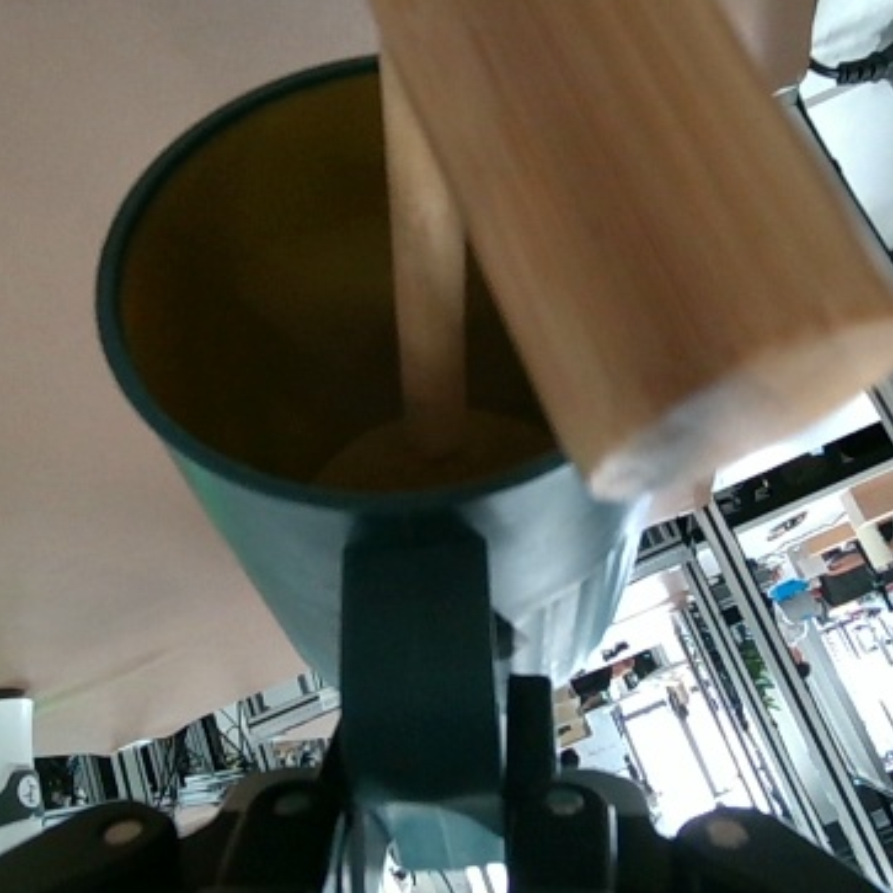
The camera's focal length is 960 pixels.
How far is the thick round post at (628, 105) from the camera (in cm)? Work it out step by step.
True size ≈ 2.2 cm
Endpoints: (461, 211), (738, 37)
Apparent size = √((738 − 461)² + (211 − 37)²) = 327 px
Depth = focal length × true size ÷ apparent size = 960 × 2.2 ÷ 327 = 6.5 cm
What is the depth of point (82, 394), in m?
0.594
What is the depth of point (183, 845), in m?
0.115
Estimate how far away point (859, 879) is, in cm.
10.2
